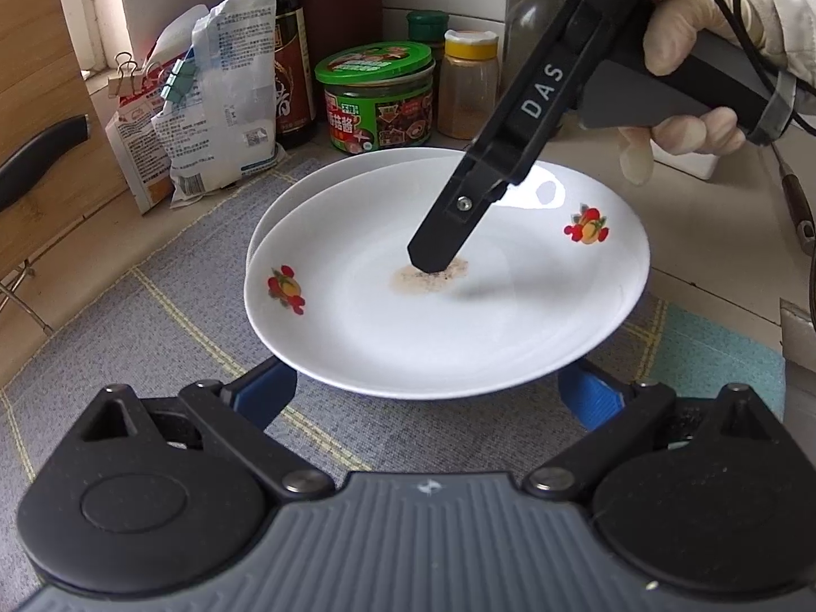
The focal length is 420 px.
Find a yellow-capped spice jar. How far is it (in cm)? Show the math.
Location: (468, 86)
Endpoints: (439, 83), (497, 87)
Span in the image = sqrt((497 - 439)^2 + (87 - 83)^2) = 58 px
True span ≈ 5.2 cm
Depth = focal length * true span / span in the image = 420 * 5.2 / 58 = 37.7 cm
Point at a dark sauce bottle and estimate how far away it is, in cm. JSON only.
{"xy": [275, 18], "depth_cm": 28.4}
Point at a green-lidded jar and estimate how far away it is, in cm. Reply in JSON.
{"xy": [377, 98], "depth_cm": 31.6}
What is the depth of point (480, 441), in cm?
17.7
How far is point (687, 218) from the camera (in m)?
0.302
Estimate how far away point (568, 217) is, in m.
0.186
